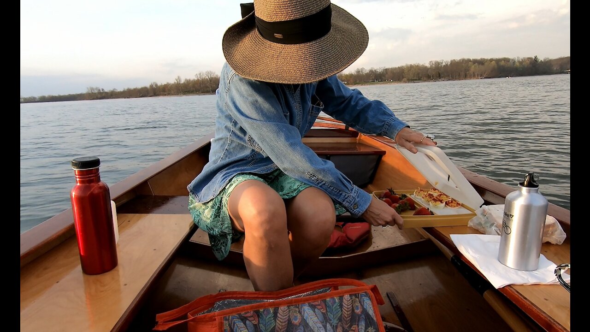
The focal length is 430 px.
**Looking at the picture, what's the actual width of the silver aluminum water bottle located at <522, 226>?
Options: 2.8 centimeters | 8.6 centimeters | 4.9 centimeters | 14.9 centimeters**
8.6 centimeters

**Planning a pinch grasp: is the red water bottle located at <93, 218> narrower than the 11 centimeters finger gap?
Options: No | Yes**
Yes

**Compare the depth of the denim shirt sleeve located at <287, 142> and the silver aluminum water bottle located at <522, 226>; which is closer to the camera?
Options: the denim shirt sleeve | the silver aluminum water bottle**
the silver aluminum water bottle

**From the camera, how far is the red fabric bundle?
Options: 159.8 centimeters | 73.9 centimeters | 345.9 centimeters | 748.7 centimeters**
159.8 centimeters

**I'd like the real length of the silver aluminum water bottle located at <522, 226>, please.
Options: 9.2 centimeters | 20.1 centimeters | 43.9 centimeters | 95.5 centimeters**
20.1 centimeters

**What is the depth value of the red water bottle located at <93, 218>?
Options: 176.3 centimeters | 90.1 centimeters**
90.1 centimeters

